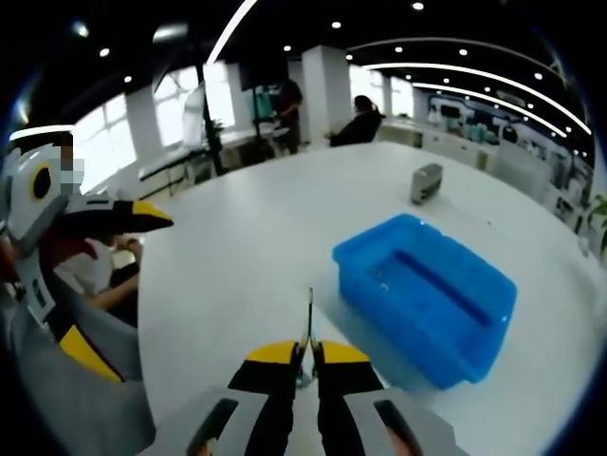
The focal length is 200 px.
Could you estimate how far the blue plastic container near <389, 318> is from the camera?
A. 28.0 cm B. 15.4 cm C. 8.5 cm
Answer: B
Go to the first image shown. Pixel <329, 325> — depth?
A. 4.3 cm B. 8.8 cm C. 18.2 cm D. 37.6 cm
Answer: C
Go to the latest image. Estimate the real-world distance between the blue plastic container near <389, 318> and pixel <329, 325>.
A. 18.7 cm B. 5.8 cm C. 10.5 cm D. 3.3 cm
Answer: B
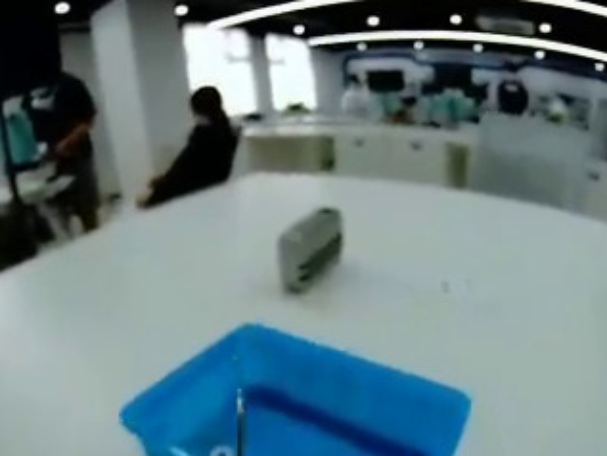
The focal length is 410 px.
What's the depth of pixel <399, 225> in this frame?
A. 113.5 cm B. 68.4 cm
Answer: B
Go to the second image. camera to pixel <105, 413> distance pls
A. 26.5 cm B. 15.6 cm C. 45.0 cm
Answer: A
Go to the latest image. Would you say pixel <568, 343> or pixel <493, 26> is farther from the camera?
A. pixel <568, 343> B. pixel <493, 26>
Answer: B
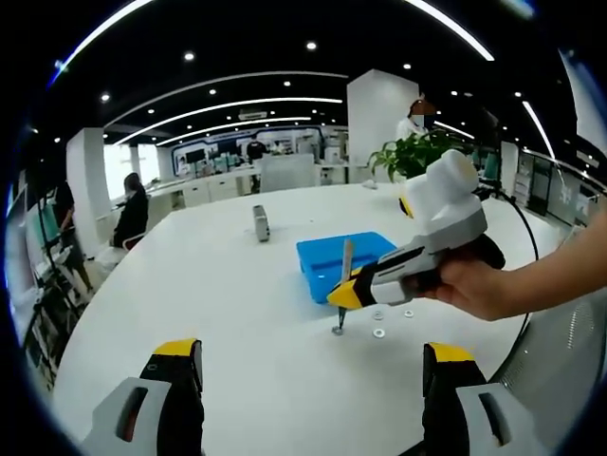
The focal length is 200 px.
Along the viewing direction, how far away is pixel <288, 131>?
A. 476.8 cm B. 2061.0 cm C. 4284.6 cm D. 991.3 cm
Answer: A
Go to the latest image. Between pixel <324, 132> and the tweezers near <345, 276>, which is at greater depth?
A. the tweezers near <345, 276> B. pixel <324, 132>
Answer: B
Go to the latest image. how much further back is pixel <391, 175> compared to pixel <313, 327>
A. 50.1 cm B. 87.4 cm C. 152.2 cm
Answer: A
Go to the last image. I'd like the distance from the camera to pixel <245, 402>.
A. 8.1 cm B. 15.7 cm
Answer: B
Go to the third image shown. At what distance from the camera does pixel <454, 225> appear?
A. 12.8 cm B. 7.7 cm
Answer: A
